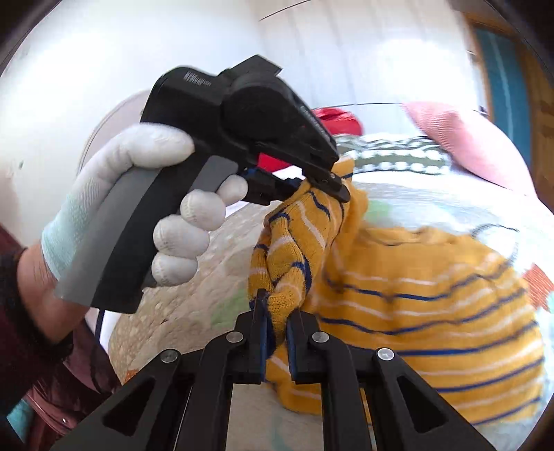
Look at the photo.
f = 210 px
The surface at <243, 299> and the surface at <253, 111>: which of them is farther from the lens?

The surface at <243, 299>

Identify the one closer to the camera: the surface at <265, 194> or the small yellow sweater @ <432, 305>.

The small yellow sweater @ <432, 305>

Find the depth of the surface at <158, 385>.

About 5.1 cm

Who's closer to the camera, the surface at <439, 297> or the surface at <178, 108>?

The surface at <178, 108>

